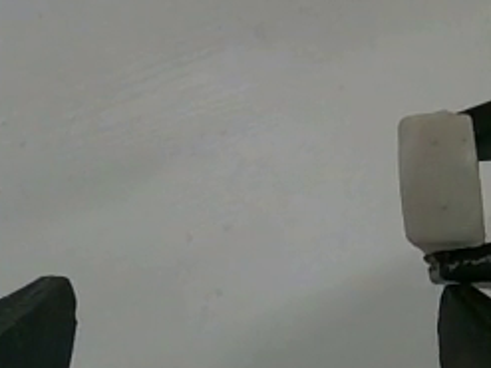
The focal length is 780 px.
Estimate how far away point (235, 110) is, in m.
0.329
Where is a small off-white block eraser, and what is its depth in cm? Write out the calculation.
Position in the image: (440, 185)
Edges: (432, 115), (447, 247)
Size in pixels = √((447 - 432)² + (247 - 115)²) = 133 px
Real size ≈ 2.1 cm
Depth = focal length × real size / size in pixels = 780 × 2.1 / 133 = 12.3 cm
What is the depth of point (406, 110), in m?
0.365
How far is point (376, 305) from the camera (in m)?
0.350
